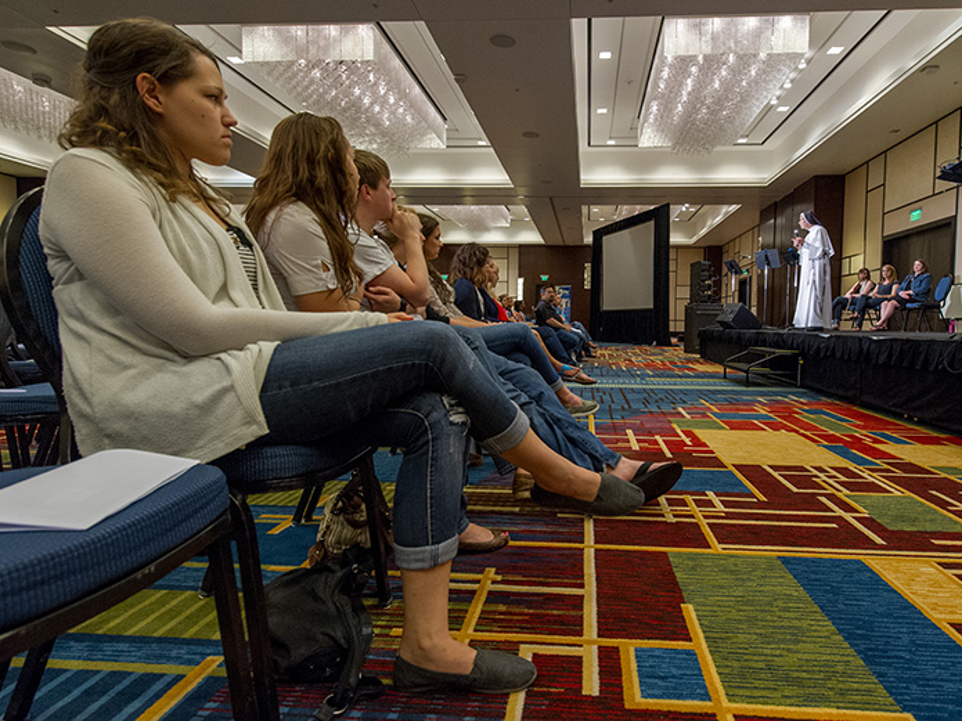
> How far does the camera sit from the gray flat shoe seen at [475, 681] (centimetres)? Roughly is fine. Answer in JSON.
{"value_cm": 110}
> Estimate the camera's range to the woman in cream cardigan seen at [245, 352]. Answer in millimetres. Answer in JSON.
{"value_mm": 970}
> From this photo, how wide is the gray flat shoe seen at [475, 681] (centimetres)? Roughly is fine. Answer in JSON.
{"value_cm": 7}
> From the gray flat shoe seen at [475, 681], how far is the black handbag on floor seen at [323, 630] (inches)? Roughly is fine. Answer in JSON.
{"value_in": 12}
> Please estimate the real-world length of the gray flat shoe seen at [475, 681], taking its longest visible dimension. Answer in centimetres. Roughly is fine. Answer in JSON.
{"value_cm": 25}
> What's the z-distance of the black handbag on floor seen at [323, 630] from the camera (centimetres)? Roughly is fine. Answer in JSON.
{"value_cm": 117}
